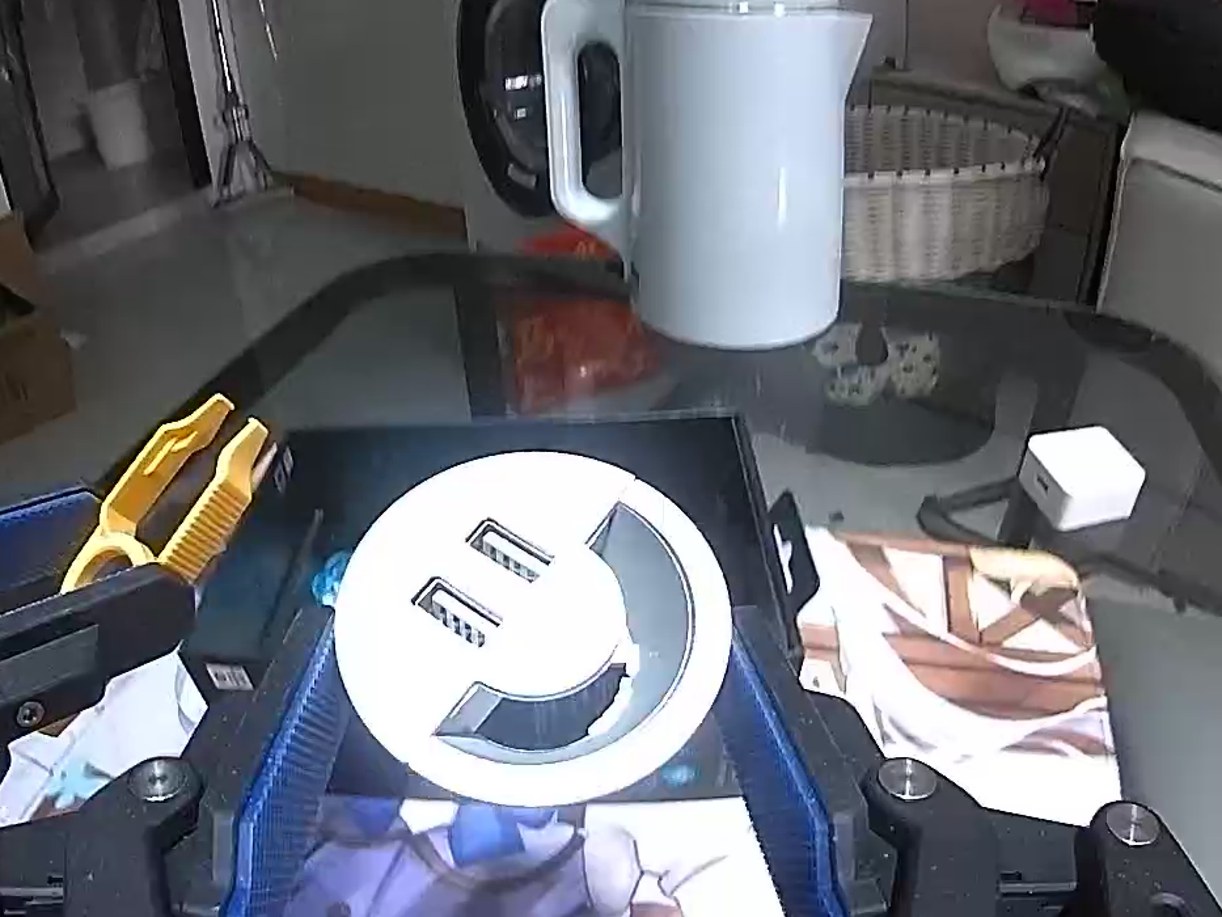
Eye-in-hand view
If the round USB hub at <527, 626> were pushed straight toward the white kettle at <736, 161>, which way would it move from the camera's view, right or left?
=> right
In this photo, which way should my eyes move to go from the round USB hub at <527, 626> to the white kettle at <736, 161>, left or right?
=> right
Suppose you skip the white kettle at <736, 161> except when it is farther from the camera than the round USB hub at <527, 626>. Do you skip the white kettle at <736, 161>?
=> no
